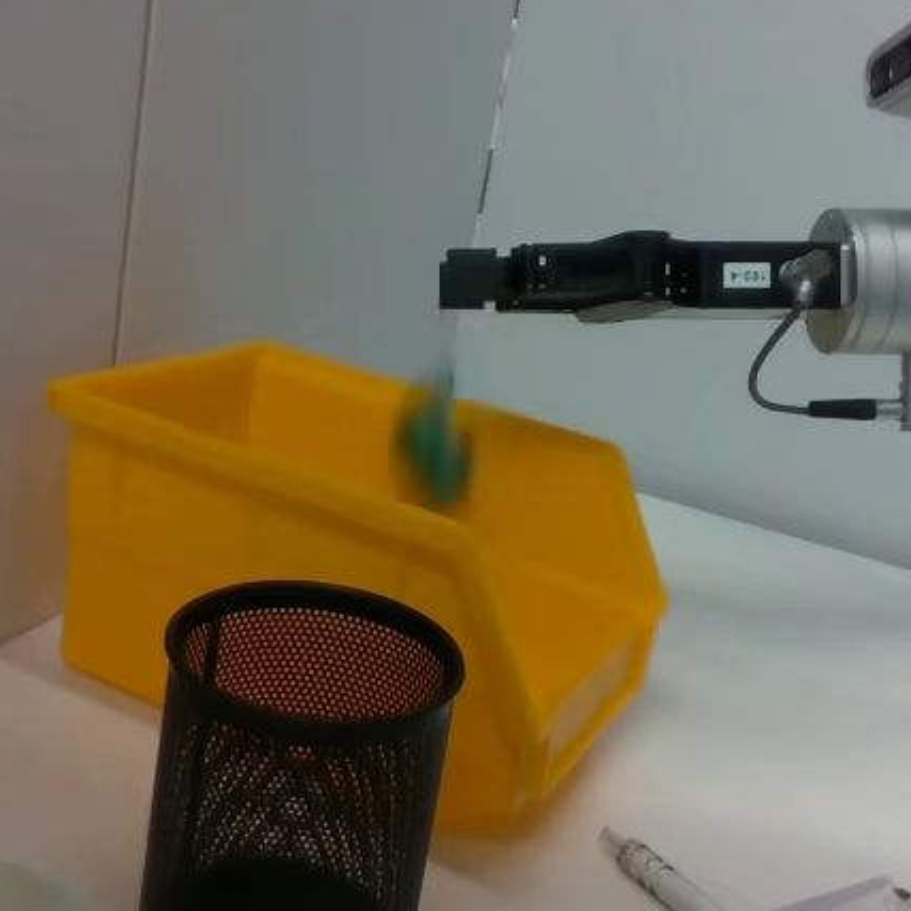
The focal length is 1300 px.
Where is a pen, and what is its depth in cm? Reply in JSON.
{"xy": [643, 867], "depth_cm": 45.2}
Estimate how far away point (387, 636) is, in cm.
39.4
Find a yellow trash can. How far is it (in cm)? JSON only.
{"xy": [235, 464], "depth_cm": 45.8}
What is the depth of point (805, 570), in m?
0.787
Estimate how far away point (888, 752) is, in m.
0.582
